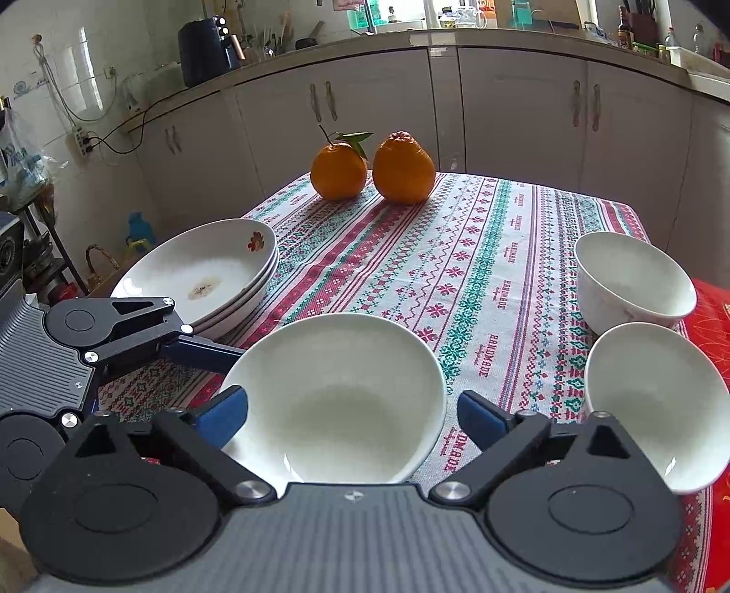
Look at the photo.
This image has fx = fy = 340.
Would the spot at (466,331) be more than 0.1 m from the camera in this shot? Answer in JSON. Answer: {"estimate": true}
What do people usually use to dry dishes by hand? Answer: A dish towel
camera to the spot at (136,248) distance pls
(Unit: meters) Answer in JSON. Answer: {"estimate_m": 1.152}
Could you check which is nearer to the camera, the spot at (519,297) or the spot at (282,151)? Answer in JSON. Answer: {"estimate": "spot at (519,297)"}
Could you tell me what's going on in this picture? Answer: A black gripper is reaching toward a white bowl on a table with a patterned cloth in a kitchen. More white dishes and two orange fruits are also on the table. Pale cabinets and a cluttered counter run along the back.
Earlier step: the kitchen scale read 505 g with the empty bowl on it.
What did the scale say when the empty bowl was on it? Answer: 505 g
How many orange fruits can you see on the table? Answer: Two
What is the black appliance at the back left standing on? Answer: It is standing on the kitchen counter.
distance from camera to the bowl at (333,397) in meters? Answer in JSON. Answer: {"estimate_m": 0.176}
